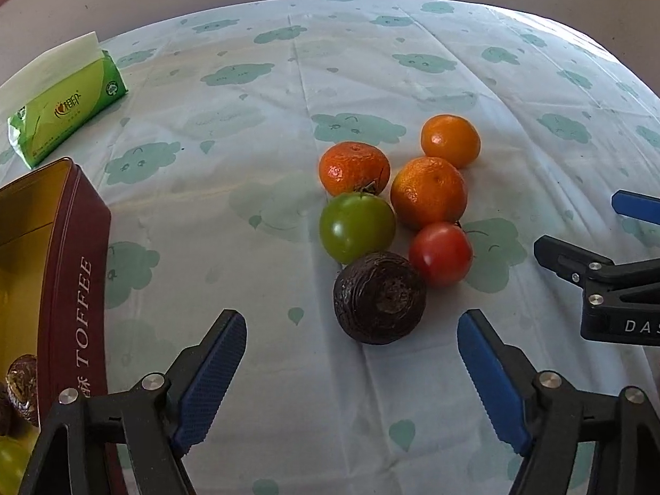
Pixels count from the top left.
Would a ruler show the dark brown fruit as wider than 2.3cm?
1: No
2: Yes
2

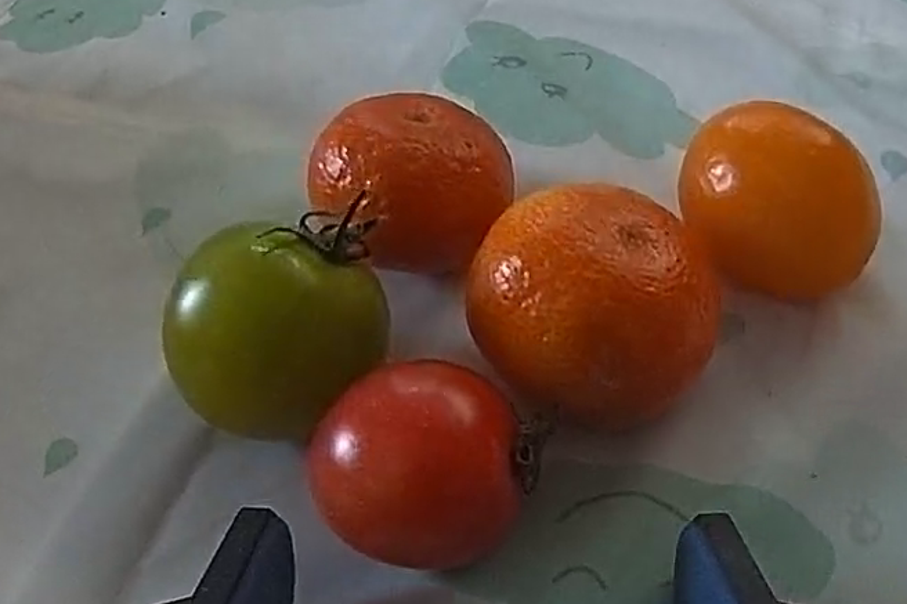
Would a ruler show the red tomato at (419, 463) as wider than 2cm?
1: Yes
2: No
1

